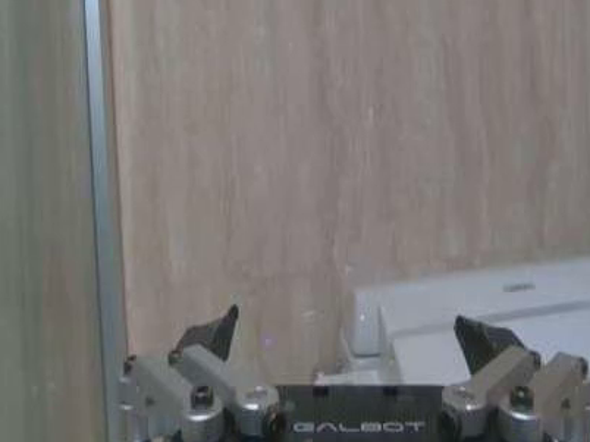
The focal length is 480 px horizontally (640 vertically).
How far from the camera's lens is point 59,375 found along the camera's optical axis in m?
0.762

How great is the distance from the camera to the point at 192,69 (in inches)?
33.54

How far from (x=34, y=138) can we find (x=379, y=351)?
0.563 metres

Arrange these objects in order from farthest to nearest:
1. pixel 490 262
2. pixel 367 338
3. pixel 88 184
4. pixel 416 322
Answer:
pixel 490 262, pixel 88 184, pixel 367 338, pixel 416 322

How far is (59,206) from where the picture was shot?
76.2 cm

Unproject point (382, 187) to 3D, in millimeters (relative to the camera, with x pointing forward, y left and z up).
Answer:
(874, -160, 48)

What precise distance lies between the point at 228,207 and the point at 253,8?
10.69 inches

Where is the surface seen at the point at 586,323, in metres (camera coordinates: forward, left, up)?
(0.546, -0.344, -0.091)

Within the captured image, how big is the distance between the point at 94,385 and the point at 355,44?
0.615 m

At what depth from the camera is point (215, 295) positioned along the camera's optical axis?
86.3cm

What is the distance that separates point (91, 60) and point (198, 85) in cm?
17.3

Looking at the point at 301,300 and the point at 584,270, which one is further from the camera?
the point at 301,300

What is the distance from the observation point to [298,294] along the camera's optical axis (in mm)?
867

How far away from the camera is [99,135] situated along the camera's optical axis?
2.611 feet

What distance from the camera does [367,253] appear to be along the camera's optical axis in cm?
87.4

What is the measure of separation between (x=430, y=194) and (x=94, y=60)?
607 millimetres

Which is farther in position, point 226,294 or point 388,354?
point 226,294

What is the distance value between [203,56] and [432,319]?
0.525 metres

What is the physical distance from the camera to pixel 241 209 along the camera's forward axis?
864 mm

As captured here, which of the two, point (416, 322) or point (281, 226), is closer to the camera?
point (416, 322)

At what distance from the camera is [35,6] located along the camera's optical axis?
761 mm

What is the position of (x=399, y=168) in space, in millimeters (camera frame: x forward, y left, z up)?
(874, -194, 74)

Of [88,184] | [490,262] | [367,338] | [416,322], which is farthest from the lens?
[490,262]
